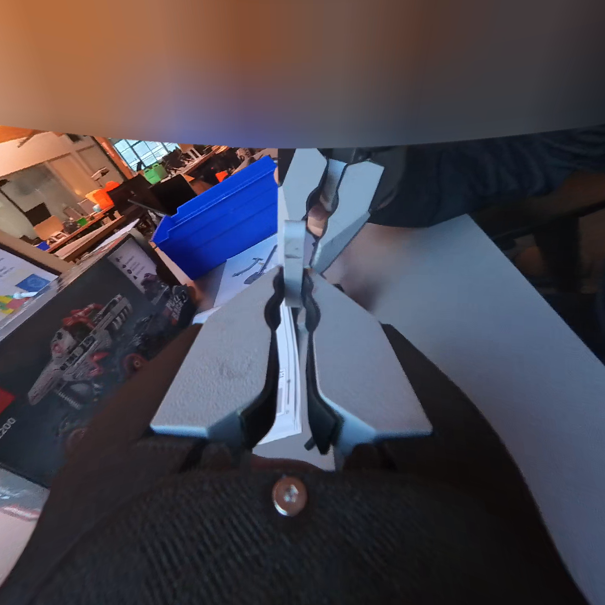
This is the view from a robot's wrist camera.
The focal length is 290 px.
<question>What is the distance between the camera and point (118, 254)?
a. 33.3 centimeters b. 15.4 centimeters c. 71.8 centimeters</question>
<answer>a</answer>
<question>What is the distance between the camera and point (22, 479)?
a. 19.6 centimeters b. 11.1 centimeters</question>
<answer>a</answer>
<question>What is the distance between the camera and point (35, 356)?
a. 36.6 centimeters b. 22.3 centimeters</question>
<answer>b</answer>
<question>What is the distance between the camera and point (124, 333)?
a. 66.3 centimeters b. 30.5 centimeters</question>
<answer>b</answer>
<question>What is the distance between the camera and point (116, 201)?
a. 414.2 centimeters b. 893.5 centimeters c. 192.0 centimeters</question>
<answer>a</answer>
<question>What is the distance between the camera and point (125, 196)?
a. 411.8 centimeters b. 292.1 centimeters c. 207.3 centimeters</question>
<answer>a</answer>
